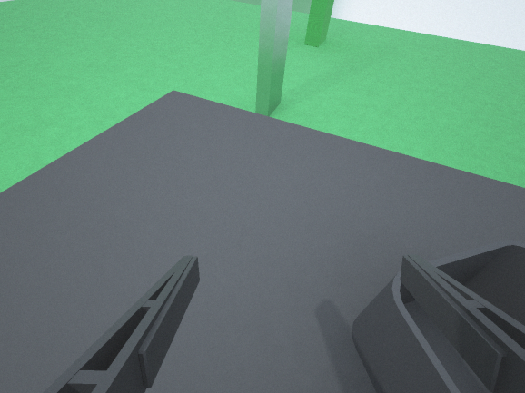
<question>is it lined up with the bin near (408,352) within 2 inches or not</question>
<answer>nope</answer>
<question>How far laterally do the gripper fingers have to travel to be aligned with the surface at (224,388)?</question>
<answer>Around 1.5 inches to the left.</answer>
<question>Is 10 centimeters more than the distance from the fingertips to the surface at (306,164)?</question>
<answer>nope</answer>
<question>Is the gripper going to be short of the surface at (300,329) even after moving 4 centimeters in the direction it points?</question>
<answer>yep</answer>
